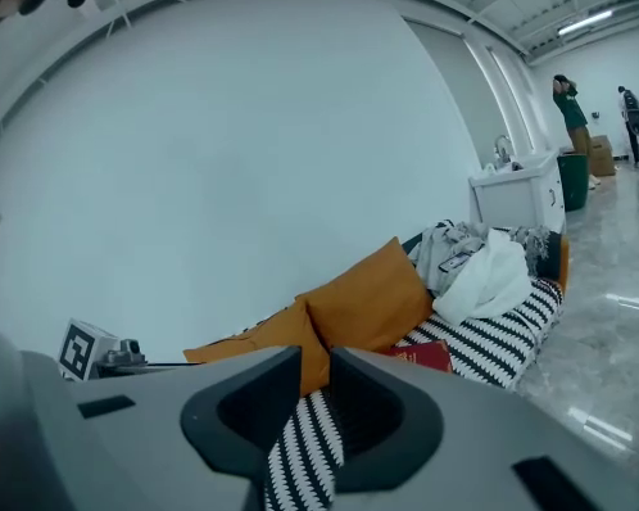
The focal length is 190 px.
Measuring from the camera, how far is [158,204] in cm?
62.1

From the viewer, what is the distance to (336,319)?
0.707 metres

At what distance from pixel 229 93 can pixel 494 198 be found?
167.7 centimetres

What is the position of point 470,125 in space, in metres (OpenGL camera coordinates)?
(1.221, 1.050, -1.142)

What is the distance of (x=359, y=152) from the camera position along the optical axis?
86.5 centimetres

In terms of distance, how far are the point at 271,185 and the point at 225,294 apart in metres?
0.484

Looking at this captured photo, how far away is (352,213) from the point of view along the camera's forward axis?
0.872 metres

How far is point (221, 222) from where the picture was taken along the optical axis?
70.7 cm

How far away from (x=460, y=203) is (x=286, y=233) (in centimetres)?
115.5

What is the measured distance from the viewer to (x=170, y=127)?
59.7 centimetres

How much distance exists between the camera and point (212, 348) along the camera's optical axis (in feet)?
2.102

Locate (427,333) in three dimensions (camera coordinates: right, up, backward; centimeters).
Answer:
(44.1, -31.8, -69.8)

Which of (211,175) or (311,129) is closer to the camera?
(211,175)

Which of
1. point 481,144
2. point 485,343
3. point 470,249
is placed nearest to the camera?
point 485,343

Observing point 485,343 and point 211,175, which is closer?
point 485,343

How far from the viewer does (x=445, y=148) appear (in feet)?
3.437

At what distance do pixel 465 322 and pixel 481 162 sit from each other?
1.358 meters

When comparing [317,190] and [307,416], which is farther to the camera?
[317,190]

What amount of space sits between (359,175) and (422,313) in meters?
0.698

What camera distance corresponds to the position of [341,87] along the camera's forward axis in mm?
812

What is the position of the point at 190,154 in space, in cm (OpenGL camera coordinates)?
(-52.2, 40.6, -64.2)

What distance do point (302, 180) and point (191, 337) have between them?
2.684ft

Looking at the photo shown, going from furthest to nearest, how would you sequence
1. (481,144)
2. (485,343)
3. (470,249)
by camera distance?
(481,144)
(470,249)
(485,343)
